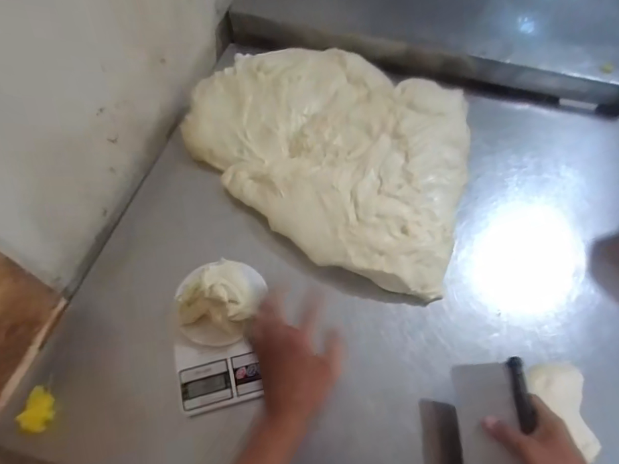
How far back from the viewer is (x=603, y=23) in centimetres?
91.2

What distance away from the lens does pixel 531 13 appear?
951 mm

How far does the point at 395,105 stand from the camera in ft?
2.59

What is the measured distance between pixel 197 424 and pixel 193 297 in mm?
239

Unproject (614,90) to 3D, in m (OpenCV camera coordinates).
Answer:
(0.647, -0.299, 0.830)

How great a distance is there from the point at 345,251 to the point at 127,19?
0.53 m

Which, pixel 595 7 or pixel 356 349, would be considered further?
pixel 595 7

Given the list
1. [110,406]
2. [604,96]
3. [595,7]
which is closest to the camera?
[110,406]

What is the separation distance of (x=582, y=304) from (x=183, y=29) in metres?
0.92

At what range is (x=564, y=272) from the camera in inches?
26.98

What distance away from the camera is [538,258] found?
0.71 metres

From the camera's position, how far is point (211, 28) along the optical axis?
3.217ft

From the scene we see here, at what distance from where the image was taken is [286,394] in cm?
46.7

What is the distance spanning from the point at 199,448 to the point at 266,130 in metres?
0.56

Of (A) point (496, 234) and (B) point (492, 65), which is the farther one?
(B) point (492, 65)

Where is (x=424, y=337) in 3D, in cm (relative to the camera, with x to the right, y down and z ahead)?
(18.3, 16.6, 64.2)

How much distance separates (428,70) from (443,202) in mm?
423

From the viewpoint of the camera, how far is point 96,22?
65.1 cm

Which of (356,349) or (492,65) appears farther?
(492,65)

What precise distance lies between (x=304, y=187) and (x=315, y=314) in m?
0.26

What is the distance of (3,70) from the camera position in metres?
0.53

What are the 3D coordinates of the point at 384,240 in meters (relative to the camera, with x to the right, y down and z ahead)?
(0.123, 0.013, 0.660)

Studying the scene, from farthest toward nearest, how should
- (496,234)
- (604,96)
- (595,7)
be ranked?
(595,7), (604,96), (496,234)
